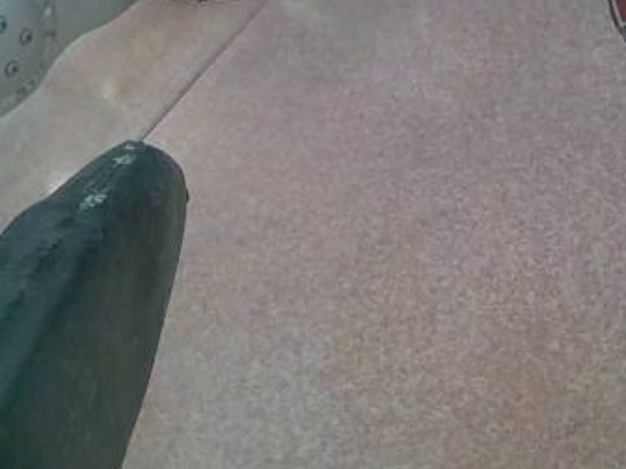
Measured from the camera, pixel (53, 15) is 24.9 cm away.
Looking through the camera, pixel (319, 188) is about 19.8 cm away.
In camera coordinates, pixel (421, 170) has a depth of 18.4 cm.
